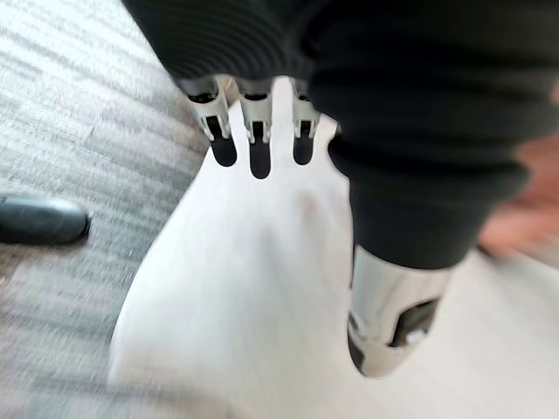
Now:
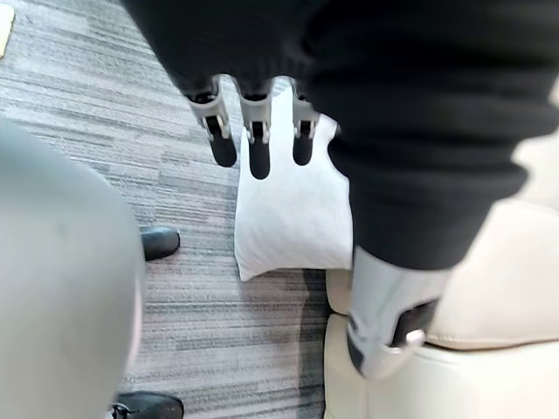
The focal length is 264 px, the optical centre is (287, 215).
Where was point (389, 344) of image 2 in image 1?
on the gripper
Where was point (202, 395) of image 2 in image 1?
out of view
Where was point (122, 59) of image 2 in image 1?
out of view
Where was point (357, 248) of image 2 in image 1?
on the gripper
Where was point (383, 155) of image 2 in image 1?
on the gripper
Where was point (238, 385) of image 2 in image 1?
out of view
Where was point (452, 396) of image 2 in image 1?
out of view
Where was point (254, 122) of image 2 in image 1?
on the gripper
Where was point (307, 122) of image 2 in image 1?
on the gripper
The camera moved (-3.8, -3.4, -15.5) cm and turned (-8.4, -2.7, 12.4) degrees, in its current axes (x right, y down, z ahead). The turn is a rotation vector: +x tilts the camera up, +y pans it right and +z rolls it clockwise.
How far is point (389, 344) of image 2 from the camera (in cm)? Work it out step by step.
Match in image 1: it moves with the camera, so can't triangulate
Depth by eye ~ 8.4 cm
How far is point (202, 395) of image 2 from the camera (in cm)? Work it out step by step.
Match in image 1: out of view, so can't triangulate
Depth by eye ~ 53.6 cm
